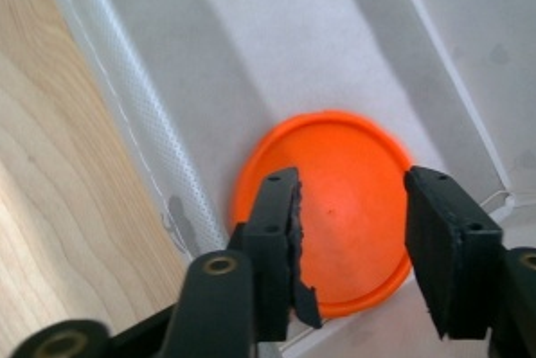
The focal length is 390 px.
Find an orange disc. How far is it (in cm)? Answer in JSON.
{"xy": [349, 161], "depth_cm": 28.3}
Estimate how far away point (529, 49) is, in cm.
29.7
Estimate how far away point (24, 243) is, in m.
0.24
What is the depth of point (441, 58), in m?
0.37
